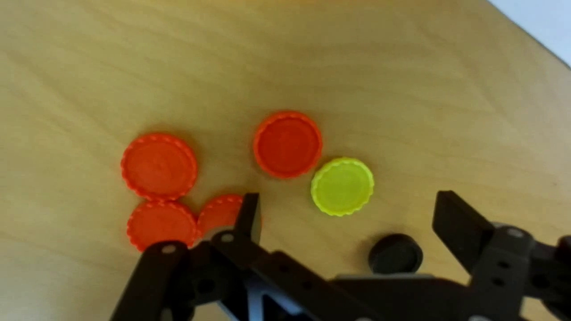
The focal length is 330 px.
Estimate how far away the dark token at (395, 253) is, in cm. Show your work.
Real size ~ 3.1 cm
Edges: (369, 253), (422, 253)
Size in the image = 422 - 369 = 53 px
Distance = focal length * real size / size in the image = 330 * 3.1 / 53 = 19.3 cm
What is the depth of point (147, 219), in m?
0.153
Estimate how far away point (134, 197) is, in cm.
15.2
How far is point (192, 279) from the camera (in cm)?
11.0
